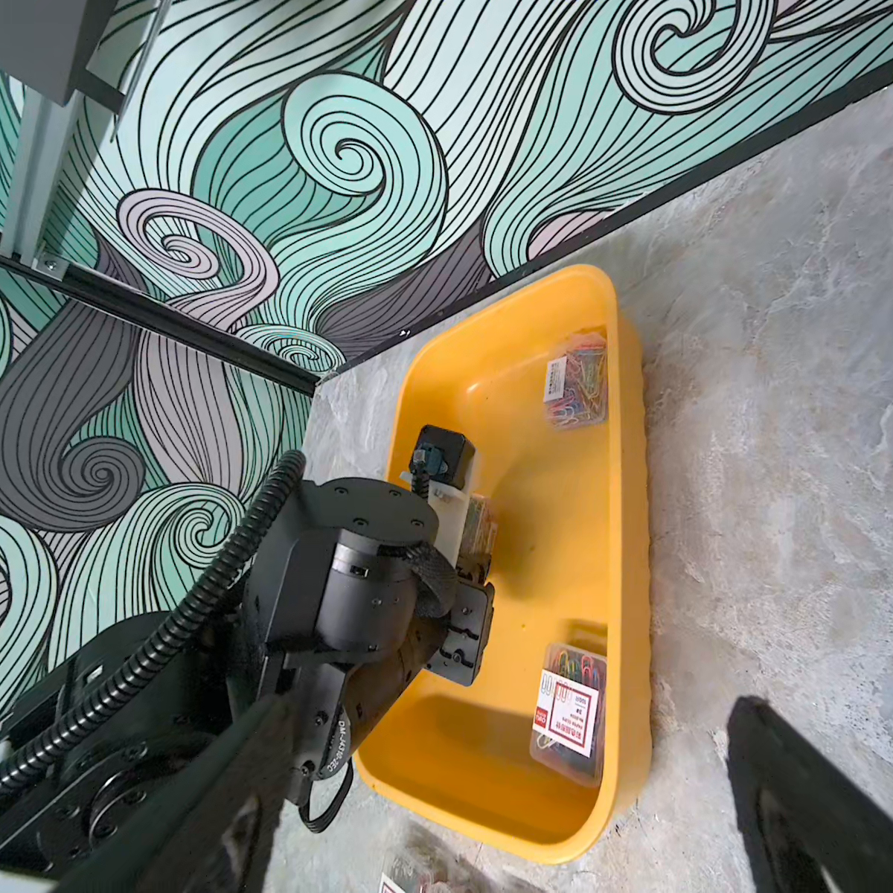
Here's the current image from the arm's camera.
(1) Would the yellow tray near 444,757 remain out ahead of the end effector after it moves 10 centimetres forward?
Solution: Yes.
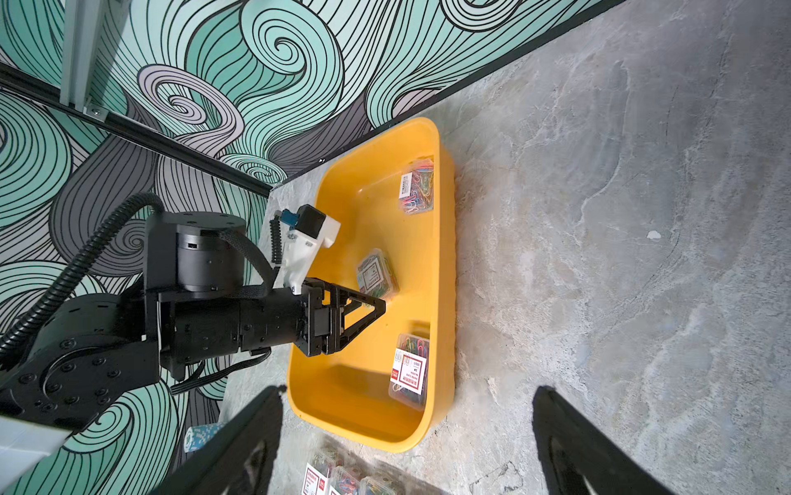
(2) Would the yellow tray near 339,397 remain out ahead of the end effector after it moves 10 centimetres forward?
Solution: Yes.
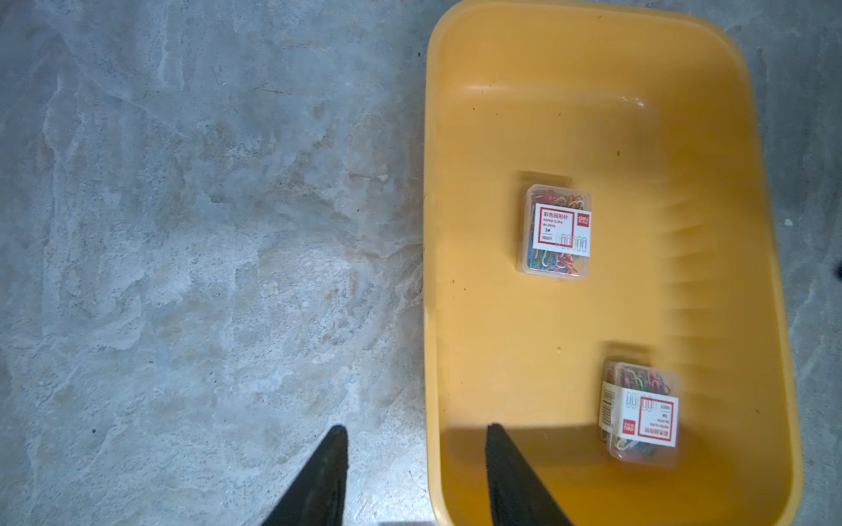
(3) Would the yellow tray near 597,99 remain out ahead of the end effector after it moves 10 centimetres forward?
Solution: Yes.
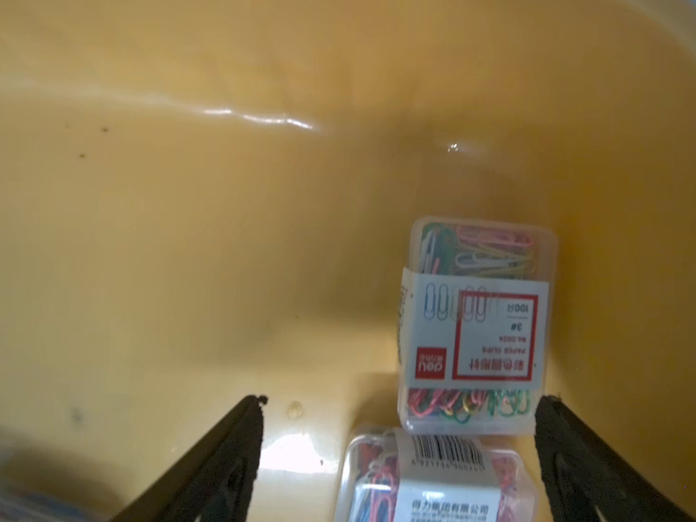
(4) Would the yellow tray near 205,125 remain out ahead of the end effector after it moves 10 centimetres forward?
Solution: No.
